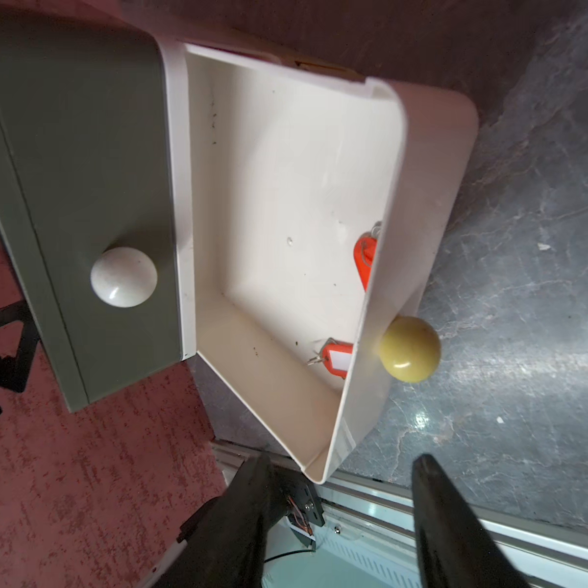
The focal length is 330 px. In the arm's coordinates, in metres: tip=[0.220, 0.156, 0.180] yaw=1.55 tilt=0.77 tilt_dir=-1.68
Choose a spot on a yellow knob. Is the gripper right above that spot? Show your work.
Yellow knob: pixel (411, 350)
Where the gripper would land: (528, 293)
Offset right in the image: about -0.017 m
Offset up in the image: about 0.002 m
Image right, in the arm's axes = (cos(yaw), sin(yaw)) = (cos(1.55), sin(1.55)) = (0.021, 1.000)
Image up, in the arm's axes = (-sin(yaw), cos(yaw)) = (-1.000, 0.021)
Move = offset right * image right + offset up * image up = -0.017 * (0.021, 1.000) + 0.002 * (-1.000, 0.021) = (-0.002, -0.017) m
New position = tip + move = (0.220, 0.156) + (-0.002, -0.017) = (0.218, 0.139) m
Length of the move = sqrt((-0.002)^2 + (-0.017)^2) = 0.017 m
Lined up (within 0.02 m)? 0.017 < 0.02, so yes
